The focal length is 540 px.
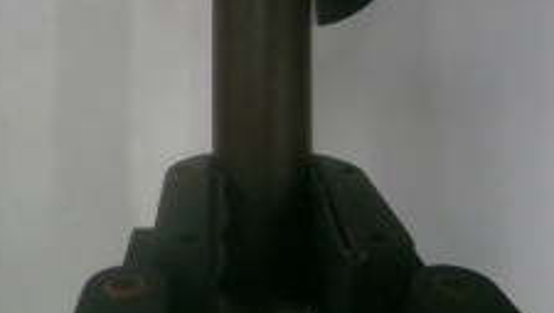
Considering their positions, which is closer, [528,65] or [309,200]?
[309,200]

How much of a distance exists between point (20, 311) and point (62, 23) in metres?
0.088

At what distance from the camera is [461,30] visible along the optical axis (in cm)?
18.4

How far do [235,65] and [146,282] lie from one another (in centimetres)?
3.5

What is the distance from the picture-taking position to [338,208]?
8.0cm

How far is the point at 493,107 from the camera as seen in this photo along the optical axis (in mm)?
184

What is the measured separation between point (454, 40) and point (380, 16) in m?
0.026

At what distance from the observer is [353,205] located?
8.0 cm

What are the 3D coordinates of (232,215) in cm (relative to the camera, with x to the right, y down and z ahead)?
(-0.7, 0.9, 8.4)

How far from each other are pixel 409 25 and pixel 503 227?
72 millimetres

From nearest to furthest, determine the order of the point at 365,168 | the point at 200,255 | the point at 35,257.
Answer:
the point at 200,255, the point at 35,257, the point at 365,168

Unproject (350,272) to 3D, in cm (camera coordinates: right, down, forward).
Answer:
(0.9, 1.5, 7.0)

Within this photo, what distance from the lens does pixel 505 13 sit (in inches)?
7.40

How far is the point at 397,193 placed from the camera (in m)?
0.175

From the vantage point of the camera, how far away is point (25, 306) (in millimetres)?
150

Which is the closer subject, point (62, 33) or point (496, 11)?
point (62, 33)

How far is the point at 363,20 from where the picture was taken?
178 mm
